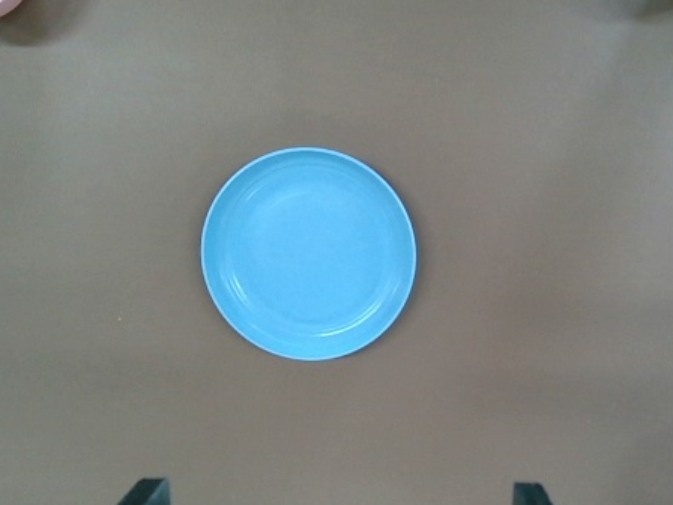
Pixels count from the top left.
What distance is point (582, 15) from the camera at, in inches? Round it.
20 inches.
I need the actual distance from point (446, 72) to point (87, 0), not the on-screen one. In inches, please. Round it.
13 inches.
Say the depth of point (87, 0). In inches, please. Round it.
22 inches.
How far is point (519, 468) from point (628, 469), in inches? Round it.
4 inches.
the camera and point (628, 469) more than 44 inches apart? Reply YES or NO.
NO.
